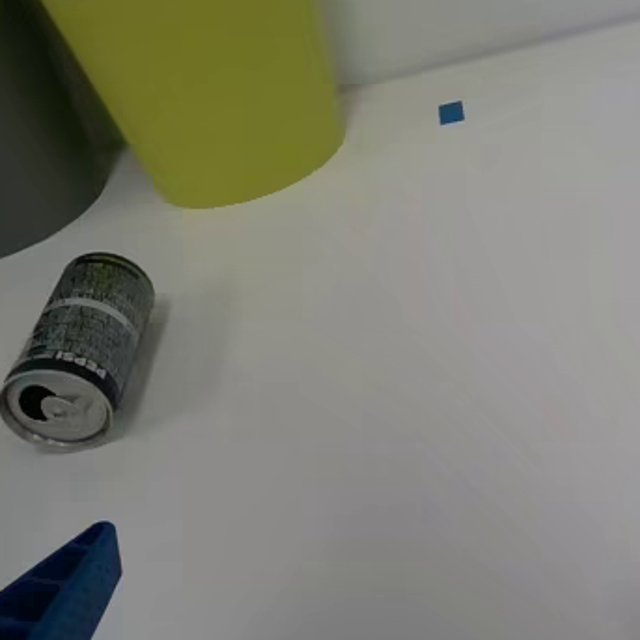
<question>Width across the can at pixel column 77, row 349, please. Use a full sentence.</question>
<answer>The span of the can at pixel column 77, row 349 from edge to edge is 5.2 cm.</answer>
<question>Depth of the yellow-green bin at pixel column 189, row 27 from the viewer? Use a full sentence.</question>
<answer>From the lens, the yellow-green bin at pixel column 189, row 27 is about 44.5 cm away.</answer>
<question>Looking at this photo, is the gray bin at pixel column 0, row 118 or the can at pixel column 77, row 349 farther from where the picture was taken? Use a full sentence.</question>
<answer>Between the gray bin at pixel column 0, row 118 and the can at pixel column 77, row 349, the object deeper in the scene is the gray bin.</answer>
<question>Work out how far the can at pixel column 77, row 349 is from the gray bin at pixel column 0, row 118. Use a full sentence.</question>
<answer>The real-world distance between the can at pixel column 77, row 349 and the gray bin at pixel column 0, row 118 is approximately 25.8 cm.</answer>
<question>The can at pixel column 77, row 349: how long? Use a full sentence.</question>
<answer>End to end, the can at pixel column 77, row 349 spans about 11.1 cm.</answer>
